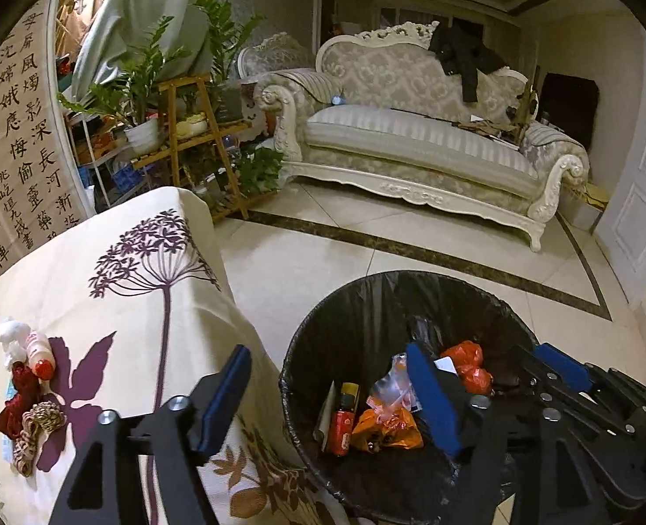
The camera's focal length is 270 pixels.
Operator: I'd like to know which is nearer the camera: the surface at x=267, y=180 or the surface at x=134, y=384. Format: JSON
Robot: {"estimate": "surface at x=134, y=384"}
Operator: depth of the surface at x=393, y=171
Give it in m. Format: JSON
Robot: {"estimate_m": 1.3}
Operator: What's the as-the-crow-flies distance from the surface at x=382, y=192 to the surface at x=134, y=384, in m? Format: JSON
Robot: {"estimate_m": 1.4}
